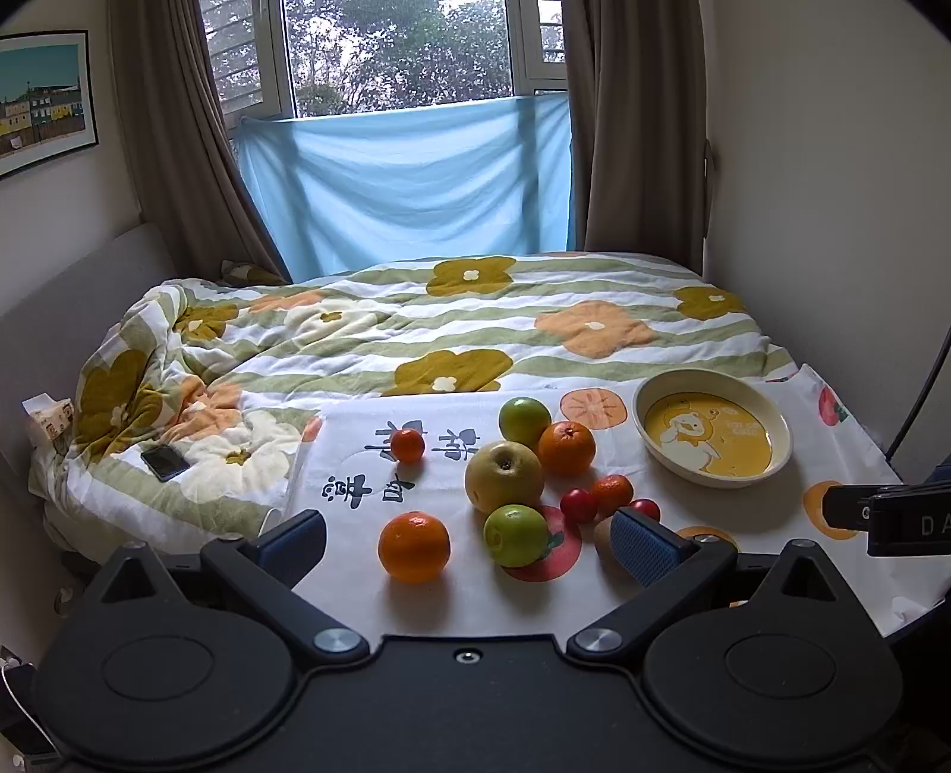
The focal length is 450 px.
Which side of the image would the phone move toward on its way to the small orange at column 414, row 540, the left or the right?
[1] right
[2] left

1

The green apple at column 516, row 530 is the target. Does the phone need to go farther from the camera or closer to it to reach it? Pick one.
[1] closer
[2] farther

1

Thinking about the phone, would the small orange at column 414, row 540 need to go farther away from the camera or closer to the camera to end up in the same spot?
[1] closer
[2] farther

2

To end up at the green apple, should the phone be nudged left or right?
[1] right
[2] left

1

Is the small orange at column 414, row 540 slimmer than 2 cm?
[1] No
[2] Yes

1

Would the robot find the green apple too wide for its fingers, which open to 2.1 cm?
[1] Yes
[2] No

1

